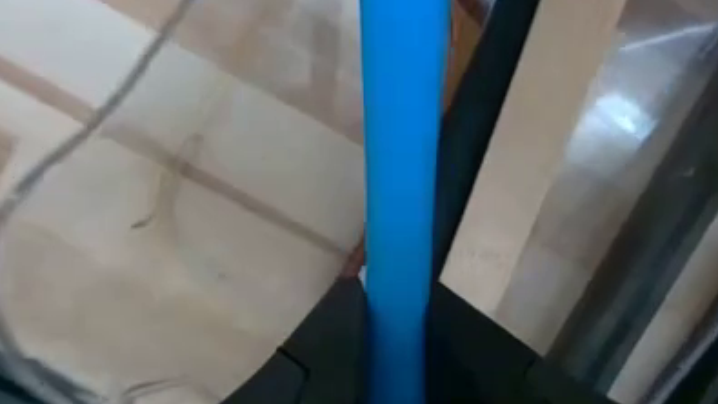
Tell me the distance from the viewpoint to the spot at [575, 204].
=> Approximately 248 mm.
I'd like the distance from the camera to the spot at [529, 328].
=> Its depth is about 254 mm.
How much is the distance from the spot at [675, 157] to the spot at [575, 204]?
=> The distance is about 43 mm.
